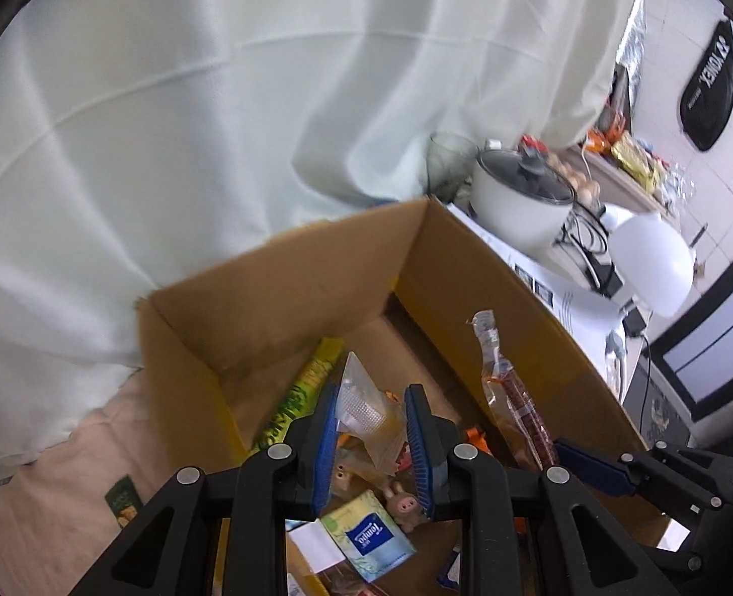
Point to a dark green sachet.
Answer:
(126,499)

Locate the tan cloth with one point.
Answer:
(65,488)

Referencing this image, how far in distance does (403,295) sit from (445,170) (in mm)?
257

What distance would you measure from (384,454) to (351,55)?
0.314m

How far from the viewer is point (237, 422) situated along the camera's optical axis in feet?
0.917

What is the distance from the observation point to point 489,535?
0.046 meters

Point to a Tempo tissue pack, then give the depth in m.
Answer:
[372, 539], 0.208 m

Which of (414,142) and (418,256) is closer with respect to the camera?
(418,256)

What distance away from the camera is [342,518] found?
0.220 metres

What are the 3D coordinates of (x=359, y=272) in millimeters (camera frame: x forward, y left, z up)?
(284, 6, 24)

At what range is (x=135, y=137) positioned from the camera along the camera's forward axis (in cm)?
14.7

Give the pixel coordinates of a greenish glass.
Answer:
(450,163)

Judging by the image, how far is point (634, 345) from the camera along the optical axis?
418 mm

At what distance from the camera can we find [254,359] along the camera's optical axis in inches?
11.65

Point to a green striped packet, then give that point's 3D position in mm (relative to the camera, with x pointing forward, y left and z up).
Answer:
(299, 399), at (284, 65, -98)

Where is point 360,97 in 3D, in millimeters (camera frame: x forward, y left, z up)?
(267, 7, 203)

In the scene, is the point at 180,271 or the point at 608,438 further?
the point at 180,271

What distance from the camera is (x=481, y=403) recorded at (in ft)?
0.933

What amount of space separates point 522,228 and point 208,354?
0.447m

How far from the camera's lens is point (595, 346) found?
0.356 m

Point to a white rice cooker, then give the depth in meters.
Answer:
(523, 202), 0.389 meters

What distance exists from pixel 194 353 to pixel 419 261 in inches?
9.02

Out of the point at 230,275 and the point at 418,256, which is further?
the point at 418,256
